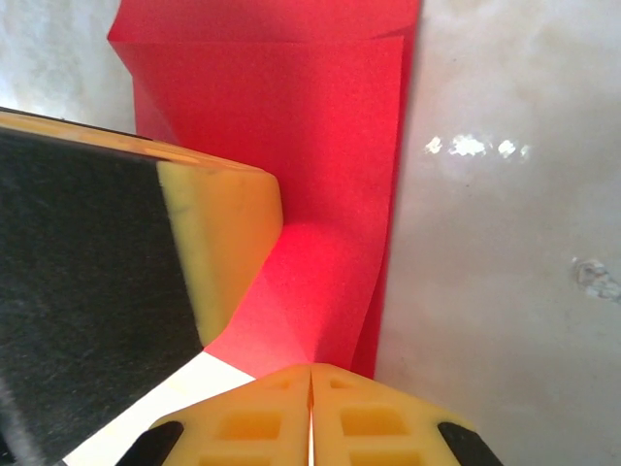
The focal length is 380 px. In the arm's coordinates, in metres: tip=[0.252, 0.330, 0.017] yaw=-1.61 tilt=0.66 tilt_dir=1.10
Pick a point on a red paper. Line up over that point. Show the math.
Red paper: at (287, 87)
Where the gripper would land: (329, 368)
Error right in the image: about -0.009 m
Error up in the image: about 0.070 m
Image right, in the arm's axes = (cos(yaw), sin(yaw)) = (cos(-1.61), sin(-1.61)) = (-0.039, -0.999)
Image up, in the arm's axes = (-sin(yaw), cos(yaw)) = (0.999, -0.039)
Move = error right * image right + error up * image up = -0.009 * (-0.039, -0.999) + 0.070 * (0.999, -0.039) = (0.070, 0.006) m
New position = tip + move = (0.252, 0.330) + (0.070, 0.006) = (0.322, 0.336) m
Distance to move = sqrt(0.070^2 + 0.006^2) = 0.070 m
Already lined up (within 0.02 m)? 0.070 >= 0.02, so no
